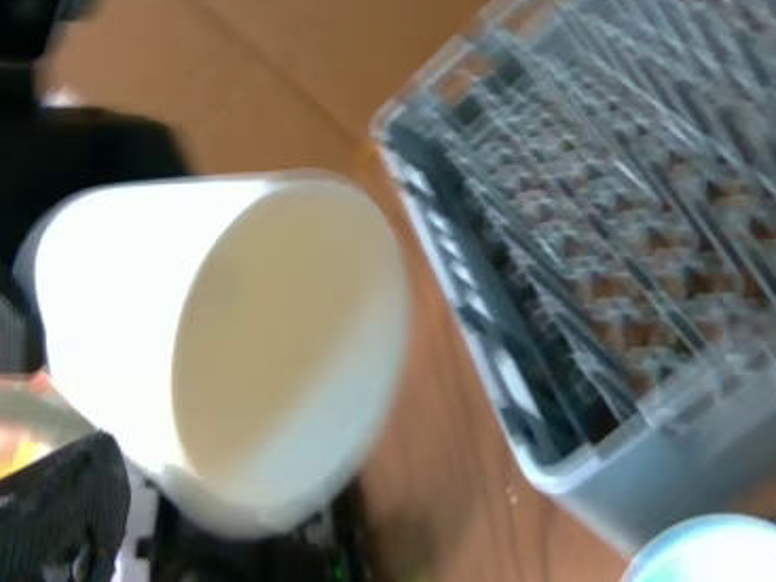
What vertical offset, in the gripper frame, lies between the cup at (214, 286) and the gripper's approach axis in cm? 1 cm up
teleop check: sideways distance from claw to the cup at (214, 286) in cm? 4 cm left
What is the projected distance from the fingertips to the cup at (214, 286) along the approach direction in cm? approx. 4 cm
